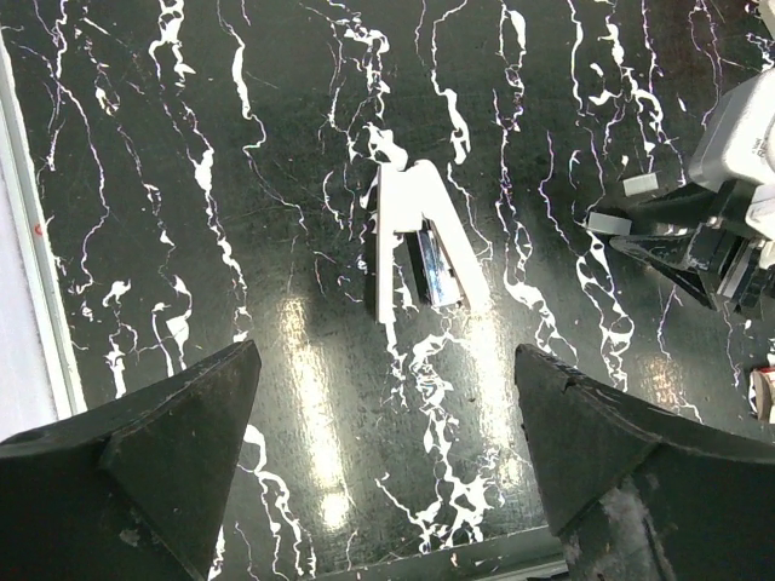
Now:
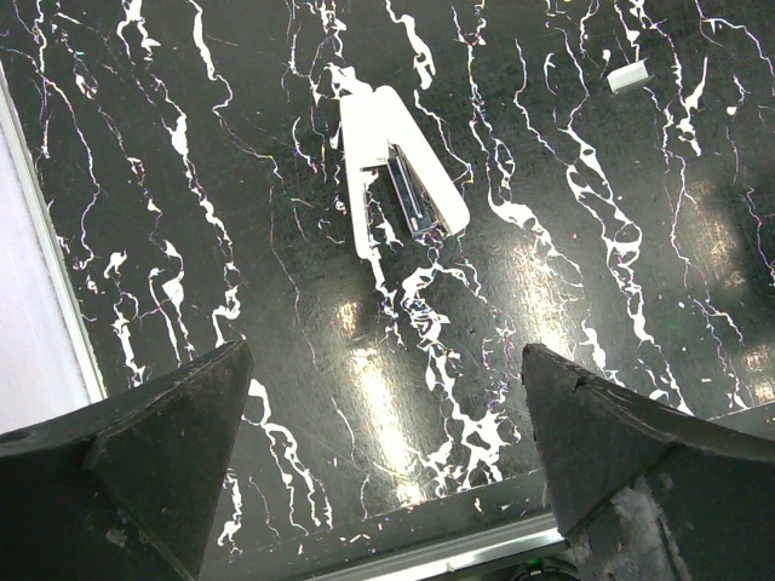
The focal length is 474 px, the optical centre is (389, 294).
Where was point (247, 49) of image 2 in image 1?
[287, 93]
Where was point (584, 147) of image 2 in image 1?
[595, 241]
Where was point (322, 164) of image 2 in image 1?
[349, 221]
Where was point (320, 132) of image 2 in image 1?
[351, 189]
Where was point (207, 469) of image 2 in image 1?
on the gripper
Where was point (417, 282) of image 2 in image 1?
[427, 348]
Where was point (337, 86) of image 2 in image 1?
[373, 147]
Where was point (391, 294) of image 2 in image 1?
[401, 357]
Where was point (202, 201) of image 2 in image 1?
[221, 241]
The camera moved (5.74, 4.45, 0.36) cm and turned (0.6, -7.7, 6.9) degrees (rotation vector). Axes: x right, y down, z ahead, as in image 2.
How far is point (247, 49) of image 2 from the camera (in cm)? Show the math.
In image 1: (287, 93)
Lens distortion: small
Without the rotation = (287, 93) rotated by (-0.6, 7.7, -6.9) degrees = (330, 113)
Shift in x = 330 - 247 = 83 px
Pixels from centre = 330 - 389 = -59 px
Depth = (focal length * move right - pixels from centre * move ahead) / shift = (474 * 5.74 - (-59) * 0.36) / 83 = (2720.76 - (-21.24)) / 83 = 2742 / 83 = 33.0 cm
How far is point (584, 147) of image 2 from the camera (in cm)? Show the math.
In image 1: (595, 241)
Lens distortion: small
Without the rotation = (595, 241) rotated by (-0.6, 7.7, -6.9) degrees = (667, 212)
Shift in x = 667 - 584 = 83 px
Pixels from centre = 667 - 389 = 278 px
Depth = (focal length * move right - pixels from centre * move ahead) / shift = (474 * 5.74 - 278 * 0.36) / 83 = (2720.76 - 100.08) / 83 = 2620.68 / 83 = 31.6 cm
